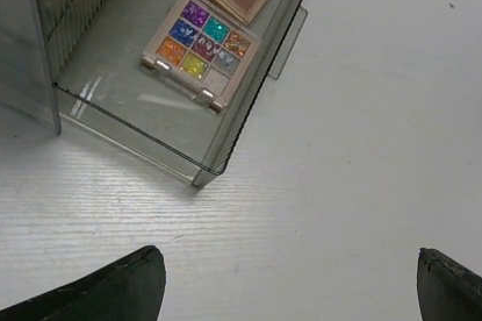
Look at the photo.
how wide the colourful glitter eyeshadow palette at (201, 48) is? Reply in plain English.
Around 0.072 m across.
